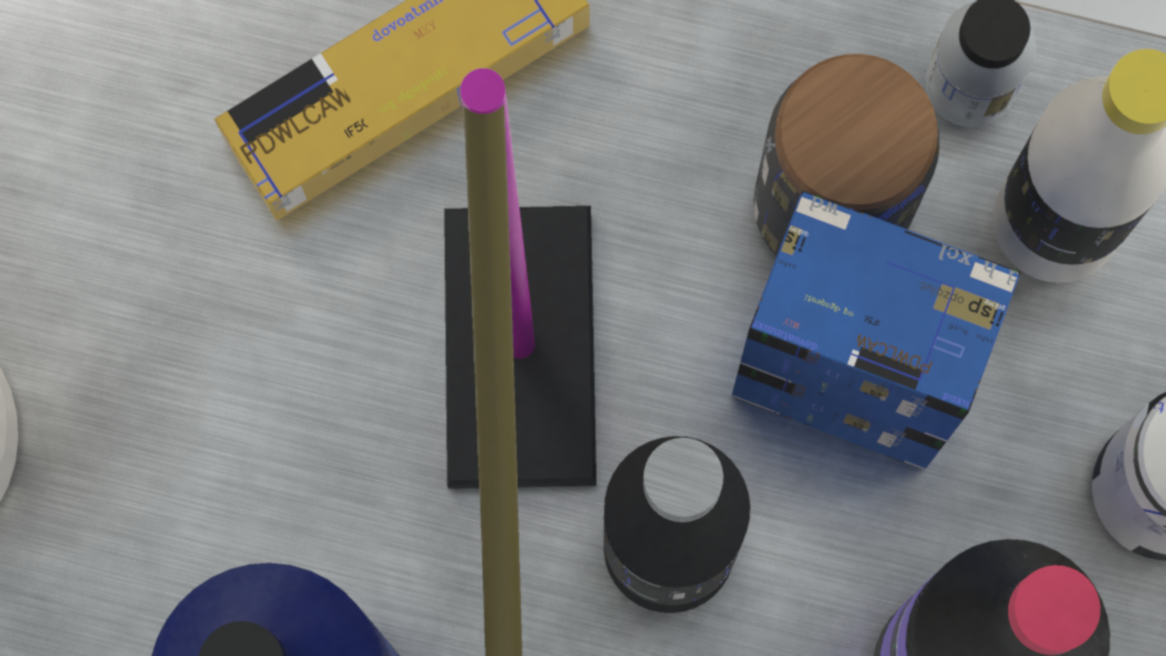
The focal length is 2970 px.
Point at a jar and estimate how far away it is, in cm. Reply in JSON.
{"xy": [847, 144], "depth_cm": 124.0}
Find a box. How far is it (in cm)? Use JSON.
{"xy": [383, 88], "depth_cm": 135.3}
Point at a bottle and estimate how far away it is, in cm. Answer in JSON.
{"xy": [1001, 607], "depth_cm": 107.9}
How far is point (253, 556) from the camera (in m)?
1.348
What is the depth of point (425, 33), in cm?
135.8
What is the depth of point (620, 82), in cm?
138.9
